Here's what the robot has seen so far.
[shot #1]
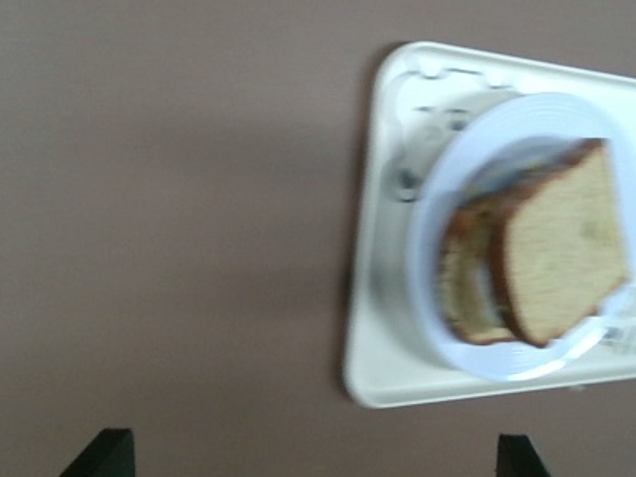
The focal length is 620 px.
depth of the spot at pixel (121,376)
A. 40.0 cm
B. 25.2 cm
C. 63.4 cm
A.
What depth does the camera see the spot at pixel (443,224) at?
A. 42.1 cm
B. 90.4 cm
A.
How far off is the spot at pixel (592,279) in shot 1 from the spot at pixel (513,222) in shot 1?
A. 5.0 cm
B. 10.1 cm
B.
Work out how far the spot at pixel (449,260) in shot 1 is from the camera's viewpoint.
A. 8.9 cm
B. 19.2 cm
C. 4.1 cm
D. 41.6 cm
D.
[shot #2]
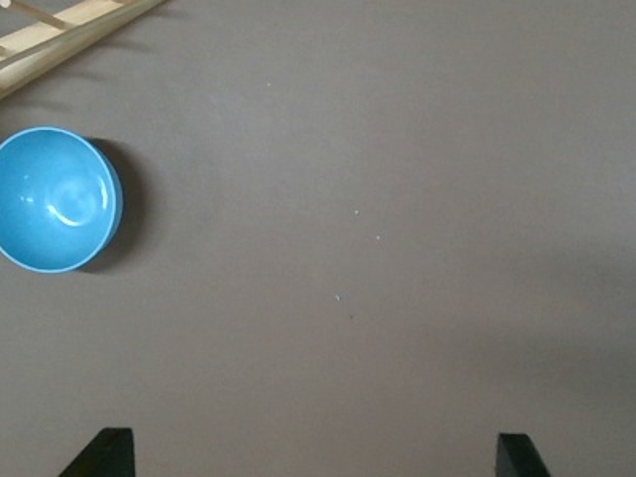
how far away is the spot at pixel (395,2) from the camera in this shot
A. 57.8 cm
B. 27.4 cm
A.
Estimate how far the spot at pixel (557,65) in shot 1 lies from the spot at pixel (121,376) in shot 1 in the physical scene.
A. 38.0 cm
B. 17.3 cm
A.
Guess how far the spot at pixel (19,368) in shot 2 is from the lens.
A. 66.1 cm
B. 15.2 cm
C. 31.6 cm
A.
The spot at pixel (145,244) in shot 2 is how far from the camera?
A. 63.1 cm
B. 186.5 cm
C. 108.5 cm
A.
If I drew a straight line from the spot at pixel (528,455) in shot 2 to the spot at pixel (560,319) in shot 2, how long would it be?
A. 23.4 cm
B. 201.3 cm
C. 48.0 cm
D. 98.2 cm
C.
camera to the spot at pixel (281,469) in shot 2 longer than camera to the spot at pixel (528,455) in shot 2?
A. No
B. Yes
B.
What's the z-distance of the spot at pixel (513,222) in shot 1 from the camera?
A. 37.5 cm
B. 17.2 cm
A.
